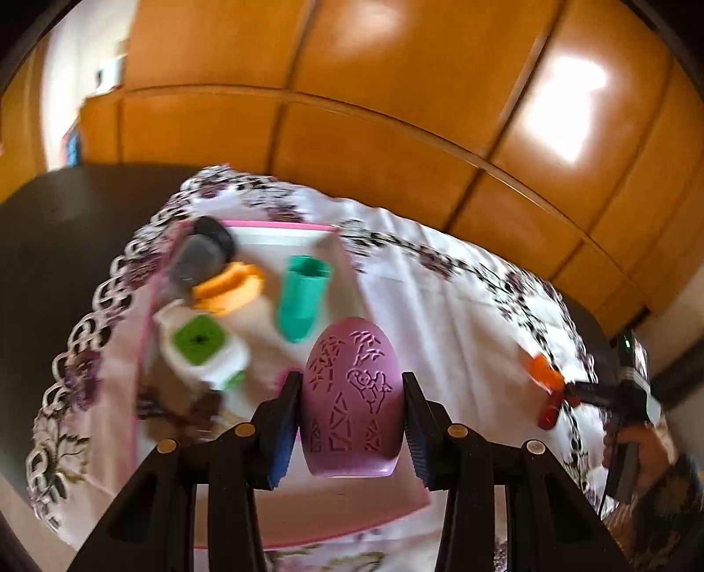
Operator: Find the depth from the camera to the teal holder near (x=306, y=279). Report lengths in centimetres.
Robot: 21
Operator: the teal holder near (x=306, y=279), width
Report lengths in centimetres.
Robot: 3
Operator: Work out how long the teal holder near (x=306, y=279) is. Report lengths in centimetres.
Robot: 7
